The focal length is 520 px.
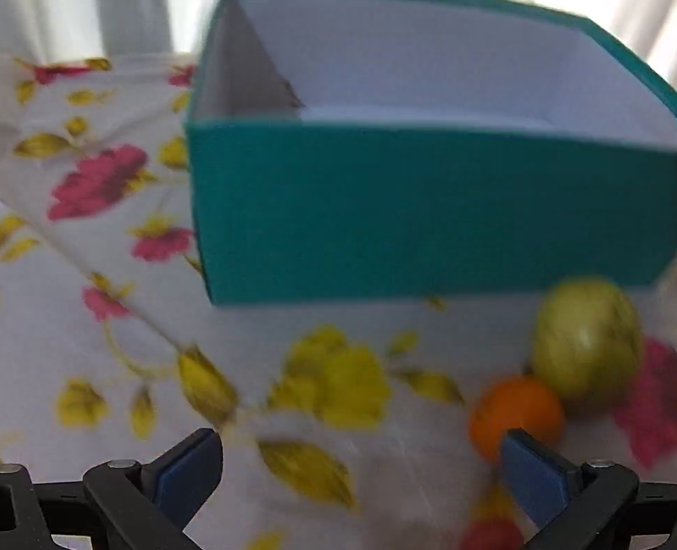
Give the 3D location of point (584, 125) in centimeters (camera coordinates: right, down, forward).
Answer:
(19.9, -12.5, 38.0)

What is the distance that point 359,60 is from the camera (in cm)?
37.8

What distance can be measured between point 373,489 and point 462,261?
0.395 ft

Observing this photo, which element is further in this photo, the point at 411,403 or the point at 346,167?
the point at 411,403

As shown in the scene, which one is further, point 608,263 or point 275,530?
point 608,263

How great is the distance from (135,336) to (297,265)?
0.086m

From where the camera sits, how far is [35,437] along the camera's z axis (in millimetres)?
204

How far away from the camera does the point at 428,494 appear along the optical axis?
0.671 ft

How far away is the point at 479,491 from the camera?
206 mm

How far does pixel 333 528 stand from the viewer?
0.192 m

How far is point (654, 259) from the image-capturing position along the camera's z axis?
0.904 feet

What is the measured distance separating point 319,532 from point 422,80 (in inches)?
13.38

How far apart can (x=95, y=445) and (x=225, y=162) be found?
136 mm

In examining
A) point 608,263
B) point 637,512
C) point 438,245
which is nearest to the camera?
point 637,512

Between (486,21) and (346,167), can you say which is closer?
(346,167)

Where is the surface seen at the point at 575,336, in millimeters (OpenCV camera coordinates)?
(102, 25, 206)

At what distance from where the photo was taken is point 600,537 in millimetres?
67

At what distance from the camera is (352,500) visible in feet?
0.661

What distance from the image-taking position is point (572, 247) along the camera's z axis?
0.846 ft

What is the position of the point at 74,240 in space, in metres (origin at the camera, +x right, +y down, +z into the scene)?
(-0.162, -0.023, 0.290)

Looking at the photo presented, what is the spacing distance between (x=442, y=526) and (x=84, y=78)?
0.446 m

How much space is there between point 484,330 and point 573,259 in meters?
0.065

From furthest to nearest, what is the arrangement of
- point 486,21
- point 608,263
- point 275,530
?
1. point 486,21
2. point 608,263
3. point 275,530
